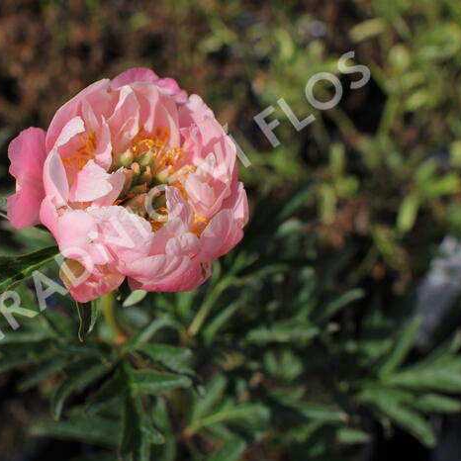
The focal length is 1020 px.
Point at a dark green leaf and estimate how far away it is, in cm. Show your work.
Location: (81, 430)
Edge pixels: (33, 428), (119, 432)
Apparent span = √((119 − 33)² + (432 − 428)²) = 86 px
Physical span ≈ 4.9 cm
Depth = focal length × physical span ÷ apparent span = 1020 × 4.9 ÷ 86 = 58.1 cm
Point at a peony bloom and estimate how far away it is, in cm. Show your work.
Location: (131, 185)
Edge pixels: (10, 143), (243, 225)
Apparent span = √((243 − 10)² + (225 − 143)²) = 247 px
Physical span ≈ 10.4 cm
Depth = focal length × physical span ÷ apparent span = 1020 × 10.4 ÷ 247 = 42.9 cm
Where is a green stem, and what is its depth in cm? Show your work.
Location: (112, 318)
Edge pixels: (105, 295), (121, 343)
Apparent span = √((121 − 105)² + (343 − 295)²) = 51 px
Physical span ≈ 2.5 cm
Depth = focal length × physical span ÷ apparent span = 1020 × 2.5 ÷ 51 = 50.0 cm
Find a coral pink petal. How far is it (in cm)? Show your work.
Location: (27, 177)
Edge pixels: (22, 228), (30, 128)
Apparent span = √((30 − 22)² + (228 − 128)²) = 100 px
Physical span ≈ 4.2 cm
Depth = focal length × physical span ÷ apparent span = 1020 × 4.2 ÷ 100 = 42.8 cm
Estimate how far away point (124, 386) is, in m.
0.49
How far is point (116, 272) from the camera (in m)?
0.42
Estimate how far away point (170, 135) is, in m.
0.45
